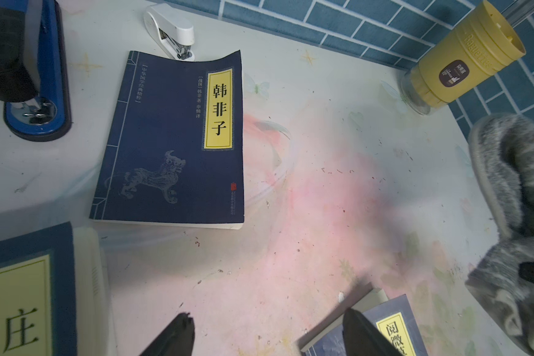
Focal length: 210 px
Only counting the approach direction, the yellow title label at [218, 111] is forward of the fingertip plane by 17.9 centimeters.
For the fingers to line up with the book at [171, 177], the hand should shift 9.4 centimeters to the left.
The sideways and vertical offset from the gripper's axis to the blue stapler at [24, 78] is 17.1 centimeters to the left and 9.2 centimeters up.
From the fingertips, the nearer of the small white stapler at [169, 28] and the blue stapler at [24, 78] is the blue stapler.
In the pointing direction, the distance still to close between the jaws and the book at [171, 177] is 12.4 centimeters.
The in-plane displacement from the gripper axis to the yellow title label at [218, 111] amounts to 5.5 centimeters to the left and 6.3 centimeters up.
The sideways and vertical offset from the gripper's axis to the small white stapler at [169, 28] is 10.9 centimeters to the left and 14.0 centimeters up.
